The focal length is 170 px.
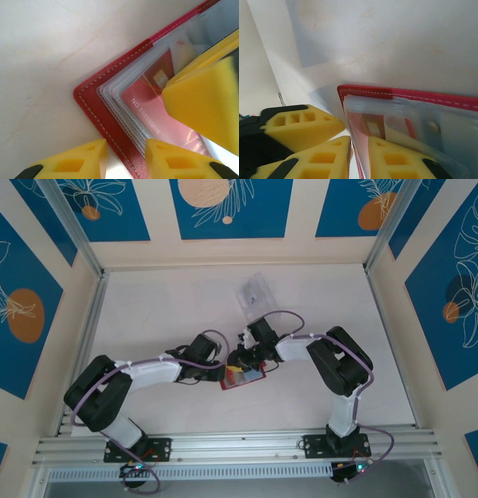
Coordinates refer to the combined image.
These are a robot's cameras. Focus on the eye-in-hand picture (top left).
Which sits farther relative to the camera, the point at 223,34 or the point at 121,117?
the point at 223,34

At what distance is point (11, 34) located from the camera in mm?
81

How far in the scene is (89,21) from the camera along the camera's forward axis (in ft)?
0.302

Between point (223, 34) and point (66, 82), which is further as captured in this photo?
point (223, 34)

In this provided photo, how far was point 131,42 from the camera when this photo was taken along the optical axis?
10.1cm

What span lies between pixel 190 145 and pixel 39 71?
0.102 metres

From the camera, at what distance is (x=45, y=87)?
8.8cm

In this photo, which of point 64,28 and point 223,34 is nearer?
point 64,28

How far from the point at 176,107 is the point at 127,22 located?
2.28 inches

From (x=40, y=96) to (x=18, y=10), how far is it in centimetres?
4.4

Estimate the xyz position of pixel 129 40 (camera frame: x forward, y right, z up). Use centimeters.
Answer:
(10.1, 0.6, 3.0)

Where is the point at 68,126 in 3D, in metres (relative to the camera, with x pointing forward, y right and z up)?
(0.094, -0.029, -0.021)

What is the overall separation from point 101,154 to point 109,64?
0.050 meters

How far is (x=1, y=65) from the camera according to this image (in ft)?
0.266

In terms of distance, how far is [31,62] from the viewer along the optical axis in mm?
85

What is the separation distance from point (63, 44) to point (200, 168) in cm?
8.5

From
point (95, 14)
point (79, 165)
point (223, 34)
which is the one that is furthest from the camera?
point (223, 34)

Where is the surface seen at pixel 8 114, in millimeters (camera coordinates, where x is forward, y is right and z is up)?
(84, -56, -13)

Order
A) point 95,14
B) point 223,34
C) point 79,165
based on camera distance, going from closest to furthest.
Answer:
point 79,165 < point 95,14 < point 223,34

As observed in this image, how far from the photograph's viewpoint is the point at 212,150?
119 millimetres

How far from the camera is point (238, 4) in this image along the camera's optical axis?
12.1 centimetres

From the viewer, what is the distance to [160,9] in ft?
0.346

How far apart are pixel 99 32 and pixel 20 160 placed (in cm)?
8.2
